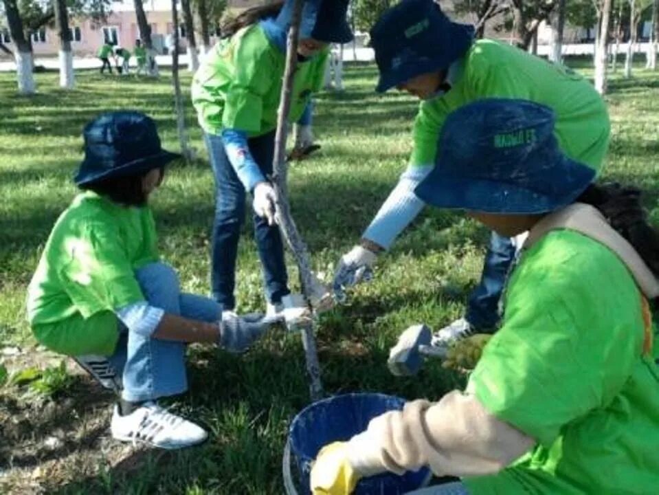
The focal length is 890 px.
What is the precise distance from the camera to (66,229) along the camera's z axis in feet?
8.71

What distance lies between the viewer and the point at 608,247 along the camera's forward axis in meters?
1.41

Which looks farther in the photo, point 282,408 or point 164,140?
point 164,140

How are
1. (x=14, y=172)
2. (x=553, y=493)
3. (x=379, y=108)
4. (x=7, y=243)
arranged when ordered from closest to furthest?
(x=553, y=493)
(x=7, y=243)
(x=14, y=172)
(x=379, y=108)

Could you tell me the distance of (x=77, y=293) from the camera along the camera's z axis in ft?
8.76

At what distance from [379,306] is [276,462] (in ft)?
4.27

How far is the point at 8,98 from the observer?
16391 millimetres

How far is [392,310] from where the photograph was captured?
366 cm

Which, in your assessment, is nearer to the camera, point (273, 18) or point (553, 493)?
point (553, 493)

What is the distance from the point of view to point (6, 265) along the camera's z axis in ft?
14.7

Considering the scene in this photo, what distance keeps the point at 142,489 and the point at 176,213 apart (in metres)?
3.31

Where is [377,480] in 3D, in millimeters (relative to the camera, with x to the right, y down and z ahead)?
(111, 539, 2072)

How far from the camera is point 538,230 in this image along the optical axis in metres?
1.50

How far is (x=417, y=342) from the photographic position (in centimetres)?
205

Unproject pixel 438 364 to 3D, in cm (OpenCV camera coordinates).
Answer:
(37, 40, 303)

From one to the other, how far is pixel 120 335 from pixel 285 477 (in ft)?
3.42

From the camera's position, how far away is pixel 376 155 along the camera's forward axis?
7922 millimetres

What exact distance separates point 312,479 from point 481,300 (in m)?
1.81

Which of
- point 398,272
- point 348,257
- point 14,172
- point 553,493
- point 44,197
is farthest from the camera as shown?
point 14,172

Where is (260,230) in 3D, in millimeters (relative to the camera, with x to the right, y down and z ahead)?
(-264, -65, 3439)

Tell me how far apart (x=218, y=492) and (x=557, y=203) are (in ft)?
4.46

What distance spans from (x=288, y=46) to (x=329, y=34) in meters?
0.35

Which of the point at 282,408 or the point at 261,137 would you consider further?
the point at 261,137
